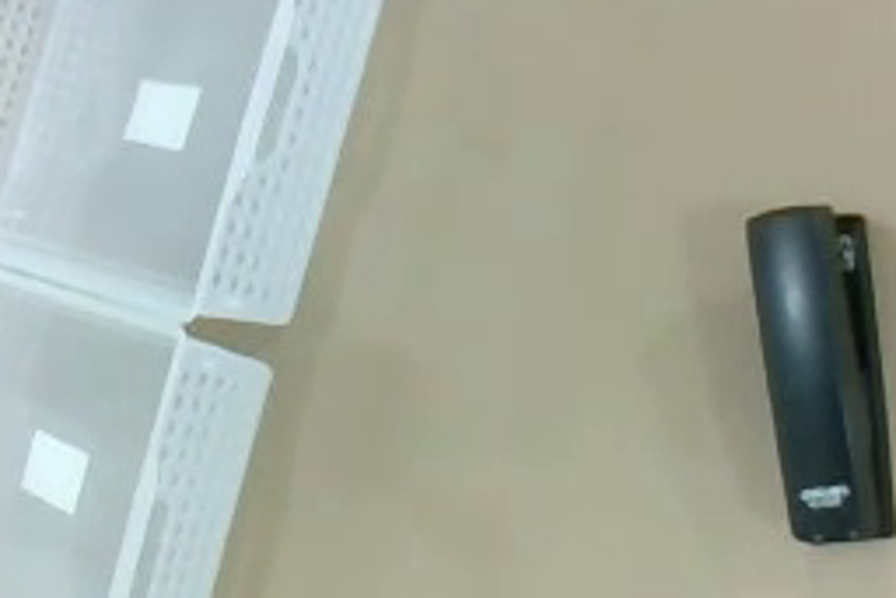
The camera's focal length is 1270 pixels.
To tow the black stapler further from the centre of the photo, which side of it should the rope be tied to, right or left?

right

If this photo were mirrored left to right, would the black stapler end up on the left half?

yes

